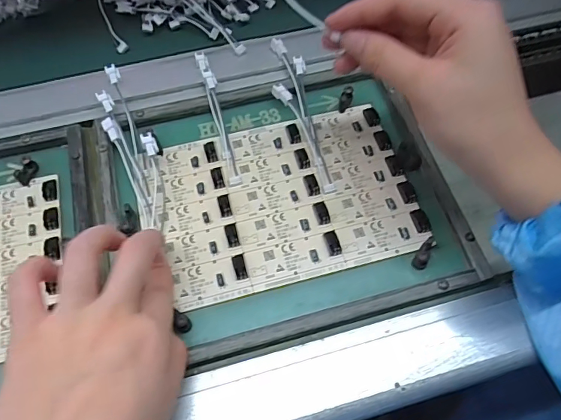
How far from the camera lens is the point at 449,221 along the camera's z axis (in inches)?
12.43

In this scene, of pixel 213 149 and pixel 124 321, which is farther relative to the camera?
pixel 213 149

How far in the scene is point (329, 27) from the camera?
268 mm

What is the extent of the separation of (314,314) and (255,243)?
6.5 cm

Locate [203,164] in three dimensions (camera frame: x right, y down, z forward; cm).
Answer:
(-5.8, -3.5, 34.3)

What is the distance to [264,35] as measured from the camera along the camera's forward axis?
39.1cm

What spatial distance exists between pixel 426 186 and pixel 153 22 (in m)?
0.271

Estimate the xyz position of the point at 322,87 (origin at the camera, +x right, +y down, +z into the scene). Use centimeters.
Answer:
(3.4, -10.1, 37.7)

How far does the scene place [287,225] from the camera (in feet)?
1.054

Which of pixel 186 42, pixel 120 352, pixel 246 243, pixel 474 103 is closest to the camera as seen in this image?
pixel 120 352

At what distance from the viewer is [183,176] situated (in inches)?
13.38

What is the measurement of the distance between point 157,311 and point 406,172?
0.669ft

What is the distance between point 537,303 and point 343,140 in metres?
0.172

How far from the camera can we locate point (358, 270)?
12.16 inches

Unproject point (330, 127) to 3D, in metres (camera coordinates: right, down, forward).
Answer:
(0.039, -0.066, 0.360)

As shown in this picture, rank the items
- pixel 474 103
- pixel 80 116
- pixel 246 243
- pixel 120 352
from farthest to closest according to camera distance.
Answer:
pixel 80 116, pixel 246 243, pixel 474 103, pixel 120 352

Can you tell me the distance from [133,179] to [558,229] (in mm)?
267

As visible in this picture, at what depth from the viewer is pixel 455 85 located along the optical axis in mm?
235

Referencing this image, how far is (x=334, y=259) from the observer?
31.0 centimetres

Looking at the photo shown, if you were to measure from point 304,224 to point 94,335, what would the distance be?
15.7 cm

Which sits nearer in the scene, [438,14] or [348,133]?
[438,14]

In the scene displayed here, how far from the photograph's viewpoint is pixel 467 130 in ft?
0.785

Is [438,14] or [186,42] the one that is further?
[186,42]
